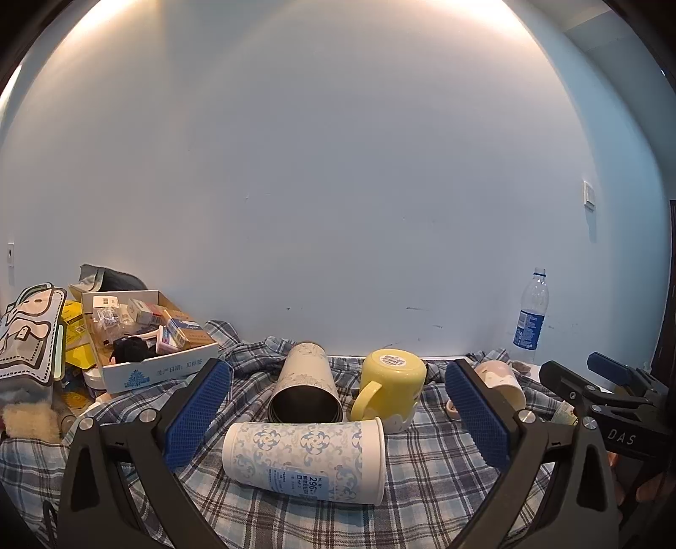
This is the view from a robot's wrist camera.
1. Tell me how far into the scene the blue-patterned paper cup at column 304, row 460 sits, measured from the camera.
about 168 mm
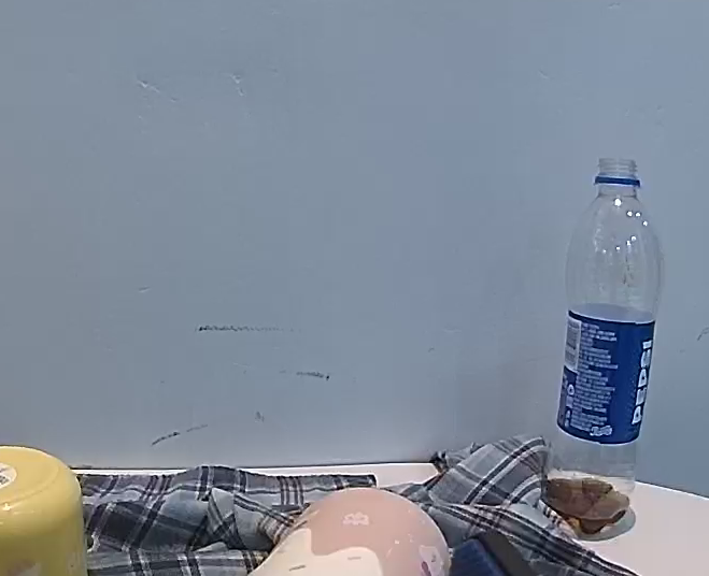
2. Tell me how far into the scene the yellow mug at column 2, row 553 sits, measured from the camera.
about 231 mm
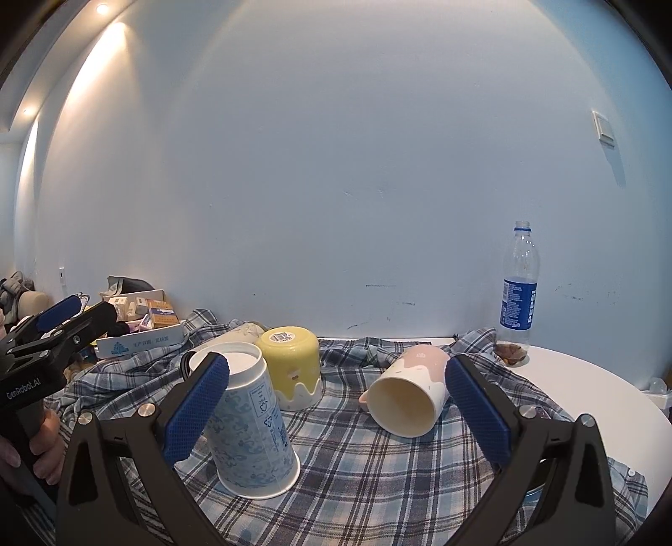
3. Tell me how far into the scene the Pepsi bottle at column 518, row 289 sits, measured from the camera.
about 331 mm
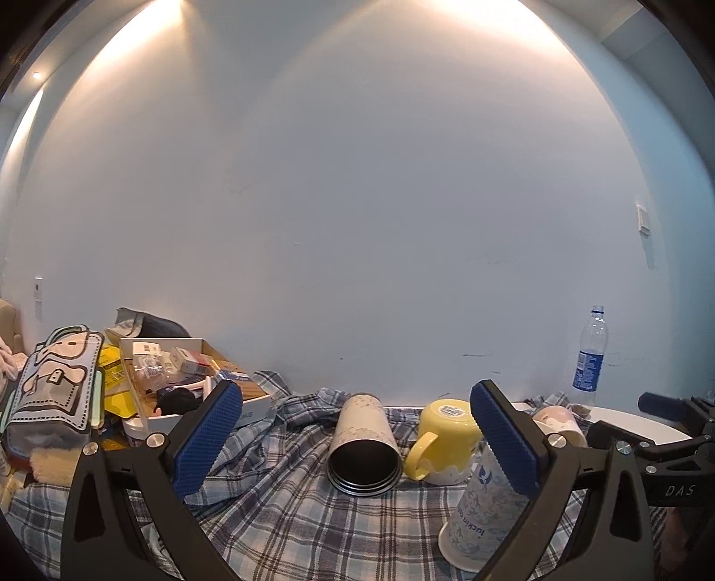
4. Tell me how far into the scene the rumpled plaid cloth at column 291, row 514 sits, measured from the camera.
about 209 mm
